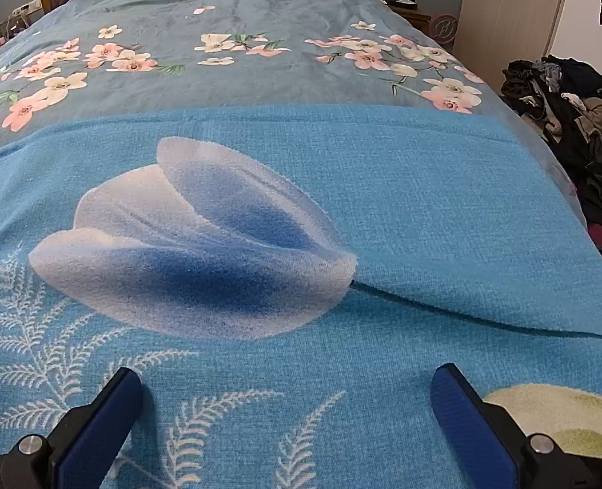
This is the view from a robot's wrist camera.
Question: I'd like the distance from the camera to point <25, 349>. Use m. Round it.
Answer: 0.11

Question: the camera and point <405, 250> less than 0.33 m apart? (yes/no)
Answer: Yes

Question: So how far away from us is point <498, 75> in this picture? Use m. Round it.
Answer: 1.58

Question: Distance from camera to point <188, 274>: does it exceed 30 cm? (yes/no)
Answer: No

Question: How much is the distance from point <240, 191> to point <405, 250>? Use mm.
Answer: 81

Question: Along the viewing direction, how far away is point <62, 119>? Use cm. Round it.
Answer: 36

